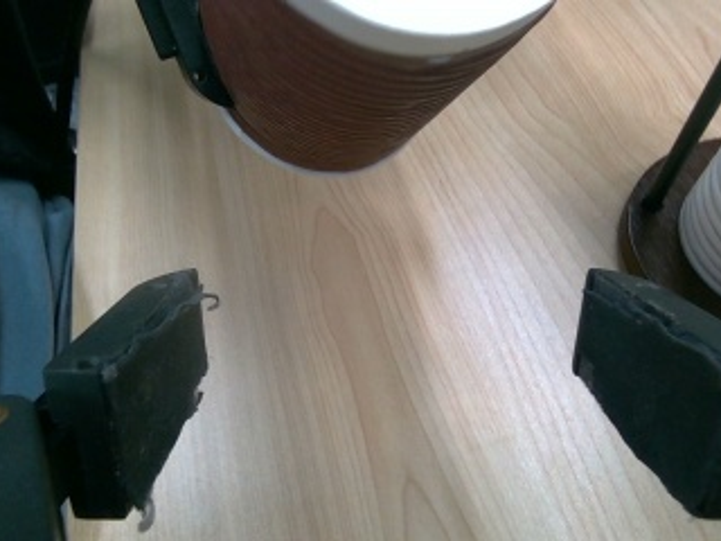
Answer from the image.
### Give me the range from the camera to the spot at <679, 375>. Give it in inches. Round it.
3 inches

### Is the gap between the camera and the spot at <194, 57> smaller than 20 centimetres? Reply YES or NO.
YES

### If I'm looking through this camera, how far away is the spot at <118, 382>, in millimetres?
63 millimetres

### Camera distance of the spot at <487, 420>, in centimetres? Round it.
18 centimetres

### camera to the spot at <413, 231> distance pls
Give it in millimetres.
225 millimetres

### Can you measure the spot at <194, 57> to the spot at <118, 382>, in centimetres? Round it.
10 centimetres

